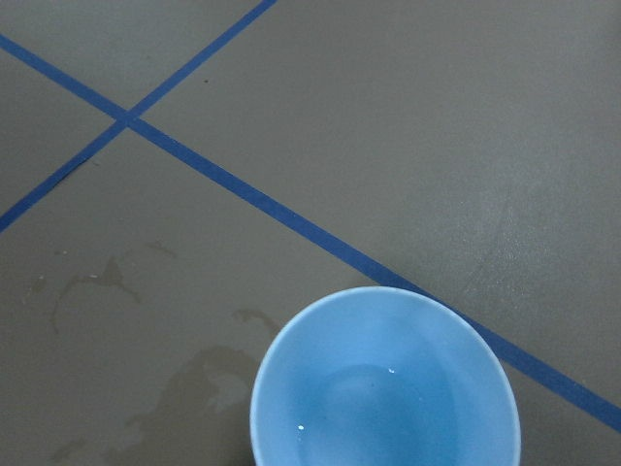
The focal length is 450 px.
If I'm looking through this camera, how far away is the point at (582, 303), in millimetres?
226 mm.
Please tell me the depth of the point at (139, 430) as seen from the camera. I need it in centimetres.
20.7 cm.
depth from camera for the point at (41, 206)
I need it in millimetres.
271 mm.
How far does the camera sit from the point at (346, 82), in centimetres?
30.9 cm.
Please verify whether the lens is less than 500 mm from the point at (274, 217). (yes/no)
Yes.
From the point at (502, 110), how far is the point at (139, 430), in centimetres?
27.8 cm.
